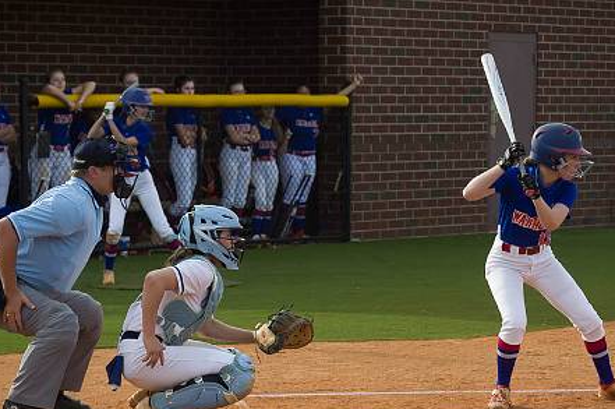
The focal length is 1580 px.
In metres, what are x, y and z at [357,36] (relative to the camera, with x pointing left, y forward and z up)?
(-0.67, 21.18, 2.24)

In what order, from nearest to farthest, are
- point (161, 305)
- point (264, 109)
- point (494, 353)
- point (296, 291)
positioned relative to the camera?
point (161, 305) → point (494, 353) → point (296, 291) → point (264, 109)

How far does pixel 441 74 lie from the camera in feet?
73.3

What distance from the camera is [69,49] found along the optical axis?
21658mm

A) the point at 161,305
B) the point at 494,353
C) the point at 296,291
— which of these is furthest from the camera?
the point at 296,291

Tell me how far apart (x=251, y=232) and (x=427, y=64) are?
391cm

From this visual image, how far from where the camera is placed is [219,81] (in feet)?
76.4

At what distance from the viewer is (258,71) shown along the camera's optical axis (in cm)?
2288

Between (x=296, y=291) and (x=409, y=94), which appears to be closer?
(x=296, y=291)

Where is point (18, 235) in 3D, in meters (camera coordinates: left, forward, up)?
(1.48, 8.05, -0.16)

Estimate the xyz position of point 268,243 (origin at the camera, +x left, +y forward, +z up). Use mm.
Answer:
(493, 19897, -493)

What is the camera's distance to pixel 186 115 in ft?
63.5

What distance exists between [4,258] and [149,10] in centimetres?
1482

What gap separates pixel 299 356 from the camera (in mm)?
11258

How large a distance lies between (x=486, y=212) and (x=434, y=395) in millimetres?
13742

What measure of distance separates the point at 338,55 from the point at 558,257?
434 cm

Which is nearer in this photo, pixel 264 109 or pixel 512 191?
pixel 512 191

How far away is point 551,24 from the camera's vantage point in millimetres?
23715

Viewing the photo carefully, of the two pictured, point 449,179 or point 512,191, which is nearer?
point 512,191

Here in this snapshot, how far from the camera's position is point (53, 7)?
21.5 metres

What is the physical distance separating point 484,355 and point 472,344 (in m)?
0.59

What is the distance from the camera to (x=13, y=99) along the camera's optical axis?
20.9m

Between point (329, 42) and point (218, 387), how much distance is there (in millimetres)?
13288
